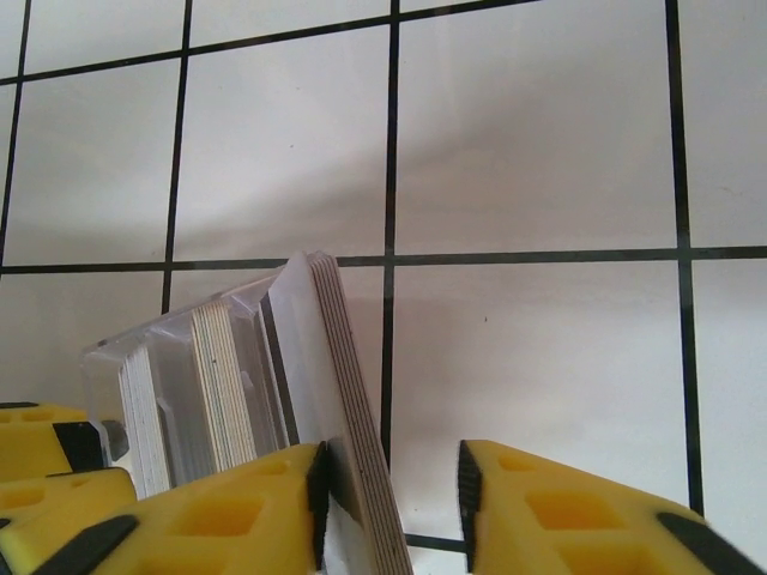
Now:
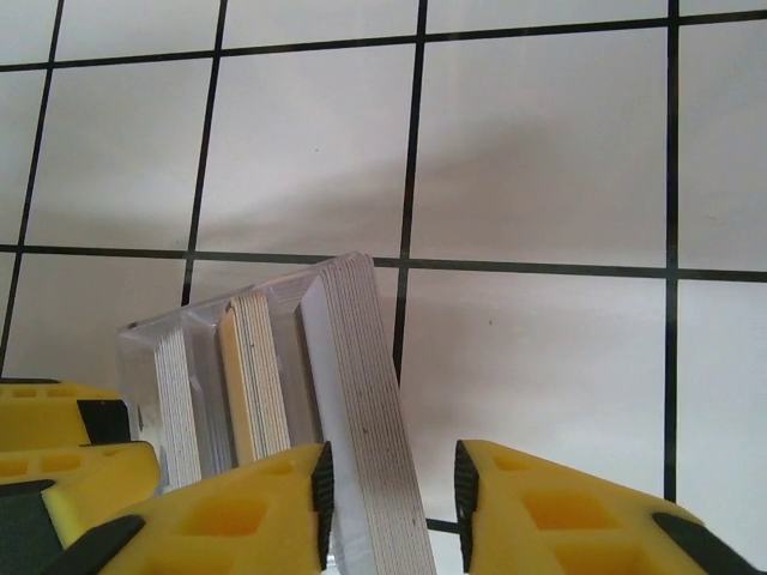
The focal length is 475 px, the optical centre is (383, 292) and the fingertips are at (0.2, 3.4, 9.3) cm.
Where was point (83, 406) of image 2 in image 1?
[59, 430]
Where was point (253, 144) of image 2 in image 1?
[228, 144]
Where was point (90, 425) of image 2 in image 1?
[69, 450]
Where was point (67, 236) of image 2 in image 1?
[46, 254]
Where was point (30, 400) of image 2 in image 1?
[5, 426]
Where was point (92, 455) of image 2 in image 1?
[59, 487]
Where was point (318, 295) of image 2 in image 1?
[283, 301]
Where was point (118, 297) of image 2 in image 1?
[97, 316]
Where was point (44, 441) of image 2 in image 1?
[16, 471]
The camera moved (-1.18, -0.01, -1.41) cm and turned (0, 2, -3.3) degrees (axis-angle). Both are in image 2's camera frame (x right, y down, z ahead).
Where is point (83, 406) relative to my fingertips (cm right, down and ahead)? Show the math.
In image 1: (59, 430)
Lens distortion: small
With the camera's turn undone = (59, 430) rotated by (0, -2, 3.3) degrees = (26, 414)
Parallax in x = 26 − 83 = -57 px
Pixels from centre = 26 − 383 = -357 px
Depth = (focal length × move right − pixels from centre × move ahead) / parallax = (475 × (-1.18) − (-357) × (-1.41)) / (-57) = (-560.5 − 503.37) / (-57) = -1063.87 / (-57) = 18.7 cm
Right of the camera ≈ -12.0 cm
Down from the camera ≈ 4.5 cm
From the fingertips = (right, down, depth) − fingertips = (-12.0, 4.5, 18.7) − (0.2, 3.4, 9.3) = (-12.2, 1.1, 9.4) cm
Between the fingers? no
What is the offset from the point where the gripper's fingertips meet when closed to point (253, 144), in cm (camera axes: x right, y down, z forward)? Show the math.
In image 1: (228, 144)
Lens distortion: small
With the camera's turn undone = (228, 144) rotated by (0, -2, 3.3) degrees = (218, 133)
Parallax in x = 218 − 253 = -35 px
Pixels from centre = 218 − 383 = -165 px
Depth = (focal length × move right − pixels from centre × move ahead) / parallax = (475 × (-1.18) − (-165) × (-1.41)) / (-35) = (-560.5 − 232.65) / (-35) = -793.15 / (-35) = 22.7 cm
Right of the camera = (x − centre x) × depth / focal length = (253 − 383) × 22.7 / 475 = -6.2 cm
Down from the camera = (y − centre y) × depth / focal length = (144 − 292) × 22.7 / 475 = -7.1 cm
From the fingertips = (right, down, depth) − fingertips = (-6.2, -7.1, 22.7) − (0.2, 3.4, 9.3) = (-6.4, -10.5, 13.4) cm
Between the fingers? no
